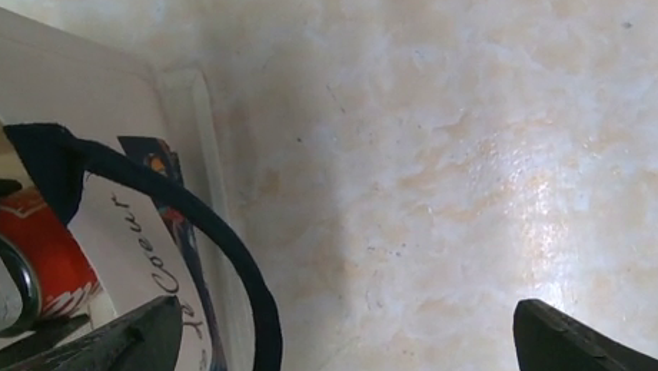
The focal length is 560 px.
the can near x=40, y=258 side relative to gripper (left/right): Left.
